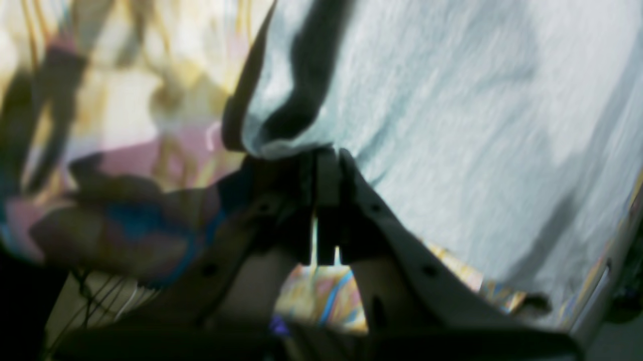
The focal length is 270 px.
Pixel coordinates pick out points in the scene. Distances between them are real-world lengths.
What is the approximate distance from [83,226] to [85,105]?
38mm

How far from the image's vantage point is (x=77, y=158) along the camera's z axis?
0.080m

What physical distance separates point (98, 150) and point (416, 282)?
0.317 ft

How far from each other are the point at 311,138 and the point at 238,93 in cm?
3.2

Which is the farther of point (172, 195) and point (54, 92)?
point (172, 195)

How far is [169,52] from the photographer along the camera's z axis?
0.269 ft

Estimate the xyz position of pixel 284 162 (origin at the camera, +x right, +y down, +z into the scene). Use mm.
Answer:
(-17, -8, 108)

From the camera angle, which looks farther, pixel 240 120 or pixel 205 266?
pixel 240 120

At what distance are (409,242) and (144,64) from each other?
0.301 feet

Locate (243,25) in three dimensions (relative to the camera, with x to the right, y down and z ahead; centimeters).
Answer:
(-2.7, -5.2, 8.9)

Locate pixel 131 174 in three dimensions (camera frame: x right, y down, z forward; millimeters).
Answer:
(-63, -3, 88)

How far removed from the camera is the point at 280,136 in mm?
104

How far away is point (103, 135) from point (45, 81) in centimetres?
1.8

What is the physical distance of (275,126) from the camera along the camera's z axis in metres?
0.102

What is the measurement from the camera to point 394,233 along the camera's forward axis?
0.246ft

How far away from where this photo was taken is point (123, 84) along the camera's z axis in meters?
0.079

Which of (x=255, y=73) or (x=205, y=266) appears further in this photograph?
(x=255, y=73)

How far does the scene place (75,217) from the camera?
0.276 feet

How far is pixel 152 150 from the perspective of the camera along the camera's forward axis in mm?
88

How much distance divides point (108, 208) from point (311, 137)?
0.073 metres

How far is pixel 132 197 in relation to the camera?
3.53 inches
